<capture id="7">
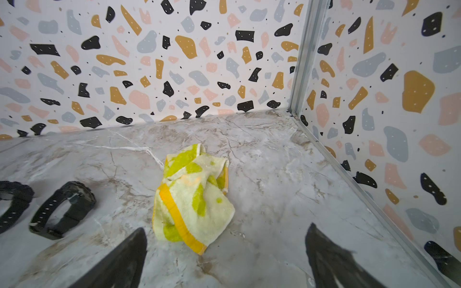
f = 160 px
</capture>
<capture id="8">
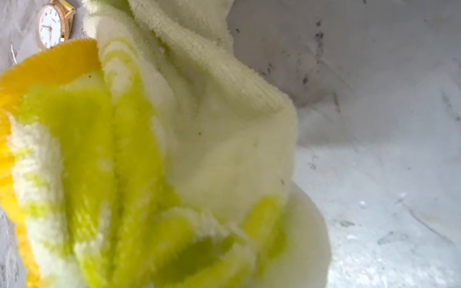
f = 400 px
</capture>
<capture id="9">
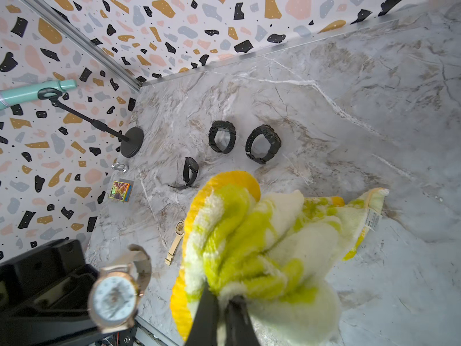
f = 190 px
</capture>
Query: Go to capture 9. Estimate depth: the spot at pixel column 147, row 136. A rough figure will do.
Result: 70 centimetres
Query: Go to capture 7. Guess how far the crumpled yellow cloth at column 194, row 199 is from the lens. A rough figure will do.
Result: 23 centimetres
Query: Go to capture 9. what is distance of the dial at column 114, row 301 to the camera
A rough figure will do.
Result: 12 centimetres
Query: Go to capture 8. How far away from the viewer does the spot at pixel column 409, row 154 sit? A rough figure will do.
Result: 18 centimetres
